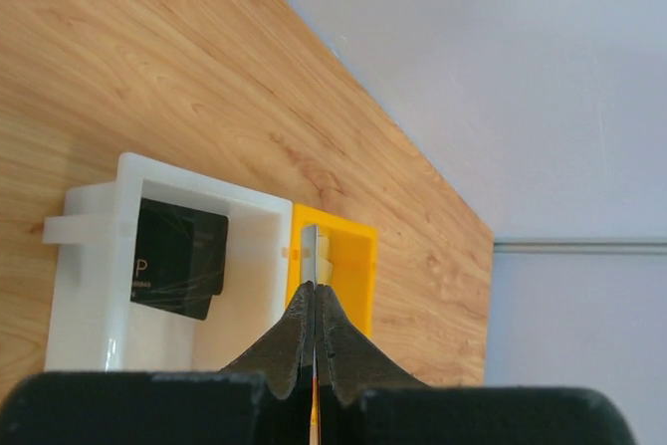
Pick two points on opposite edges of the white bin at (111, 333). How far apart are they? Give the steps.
True span ≈ 13.0 cm
Opposite edges: (58, 261), (287, 263)
Span in the image = √((287 - 58)² + (263 - 261)²) = 229 px
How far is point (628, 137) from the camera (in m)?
0.54
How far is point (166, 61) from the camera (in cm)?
29.9
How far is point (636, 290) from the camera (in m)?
0.87
